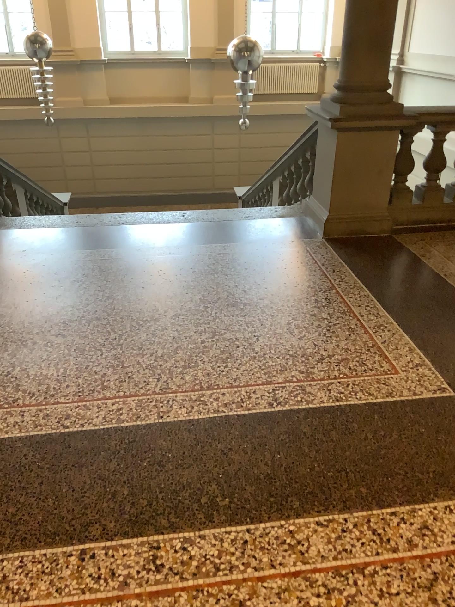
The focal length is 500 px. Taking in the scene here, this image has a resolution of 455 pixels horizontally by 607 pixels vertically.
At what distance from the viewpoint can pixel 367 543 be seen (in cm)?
161

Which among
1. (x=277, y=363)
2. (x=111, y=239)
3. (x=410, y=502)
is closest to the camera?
(x=410, y=502)

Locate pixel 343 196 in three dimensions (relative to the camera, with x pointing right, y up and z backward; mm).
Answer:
(914, 781, -3930)

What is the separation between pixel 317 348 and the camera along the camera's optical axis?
260 centimetres

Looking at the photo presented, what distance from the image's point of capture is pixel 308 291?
3.17 m

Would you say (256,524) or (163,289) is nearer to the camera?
(256,524)

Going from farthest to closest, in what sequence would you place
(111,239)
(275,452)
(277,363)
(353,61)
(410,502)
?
1. (111,239)
2. (353,61)
3. (277,363)
4. (275,452)
5. (410,502)

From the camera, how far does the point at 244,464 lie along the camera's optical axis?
6.22 ft

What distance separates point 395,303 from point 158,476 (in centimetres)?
184

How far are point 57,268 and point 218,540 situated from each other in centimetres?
242

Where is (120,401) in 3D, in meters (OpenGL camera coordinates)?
(-0.47, -0.46, -2.23)

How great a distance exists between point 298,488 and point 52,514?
2.79ft

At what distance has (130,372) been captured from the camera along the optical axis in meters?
2.41

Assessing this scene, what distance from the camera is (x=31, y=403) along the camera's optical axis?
2.21 meters

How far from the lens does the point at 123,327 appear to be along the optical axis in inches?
109

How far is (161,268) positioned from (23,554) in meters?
2.18

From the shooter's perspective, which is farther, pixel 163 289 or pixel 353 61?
pixel 353 61

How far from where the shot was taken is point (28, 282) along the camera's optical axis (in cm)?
330

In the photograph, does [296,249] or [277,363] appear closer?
[277,363]

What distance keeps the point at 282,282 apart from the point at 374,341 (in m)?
0.83

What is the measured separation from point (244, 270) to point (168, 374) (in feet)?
4.12

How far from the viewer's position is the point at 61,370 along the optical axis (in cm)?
243

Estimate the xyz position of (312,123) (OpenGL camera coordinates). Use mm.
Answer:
(695, 1398, -4055)
